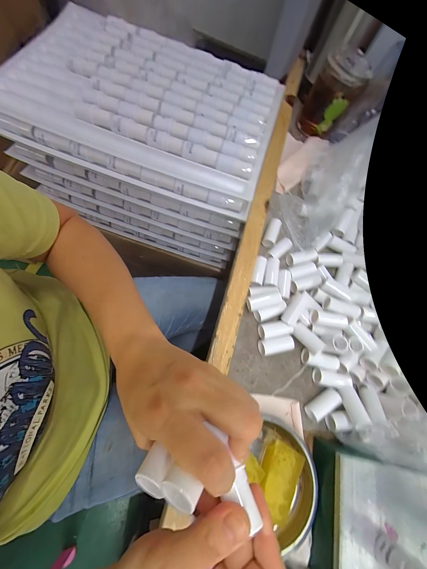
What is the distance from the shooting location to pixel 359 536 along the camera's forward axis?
8.46 inches

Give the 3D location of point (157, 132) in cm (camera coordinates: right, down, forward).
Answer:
(-8.8, -23.9, 33.6)

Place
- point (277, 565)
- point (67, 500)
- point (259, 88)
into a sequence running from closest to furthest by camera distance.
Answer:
point (277, 565), point (67, 500), point (259, 88)

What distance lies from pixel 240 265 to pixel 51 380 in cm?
27.1

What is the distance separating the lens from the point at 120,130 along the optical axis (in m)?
0.331

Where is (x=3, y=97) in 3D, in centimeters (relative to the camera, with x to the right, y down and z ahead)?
(-32.4, -28.9, 32.3)

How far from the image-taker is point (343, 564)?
0.205 meters

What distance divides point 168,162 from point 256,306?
0.870 feet

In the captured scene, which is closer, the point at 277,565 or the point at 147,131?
the point at 277,565

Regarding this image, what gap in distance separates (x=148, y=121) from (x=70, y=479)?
0.536m

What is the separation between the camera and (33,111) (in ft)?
1.089

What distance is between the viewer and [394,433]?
0.249 meters

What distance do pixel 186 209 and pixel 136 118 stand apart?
0.152 metres

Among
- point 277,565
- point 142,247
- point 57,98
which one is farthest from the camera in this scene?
point 142,247

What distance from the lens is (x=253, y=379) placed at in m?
0.292

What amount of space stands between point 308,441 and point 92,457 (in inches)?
11.97

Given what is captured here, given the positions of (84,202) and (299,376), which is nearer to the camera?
(299,376)

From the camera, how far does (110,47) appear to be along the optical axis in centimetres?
37.9

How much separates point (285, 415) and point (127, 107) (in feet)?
1.681

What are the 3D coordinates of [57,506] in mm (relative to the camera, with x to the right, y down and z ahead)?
(-210, 298, 277)

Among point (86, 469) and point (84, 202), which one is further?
point (84, 202)

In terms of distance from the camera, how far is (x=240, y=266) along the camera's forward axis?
1.048 ft

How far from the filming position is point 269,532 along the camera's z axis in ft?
0.446
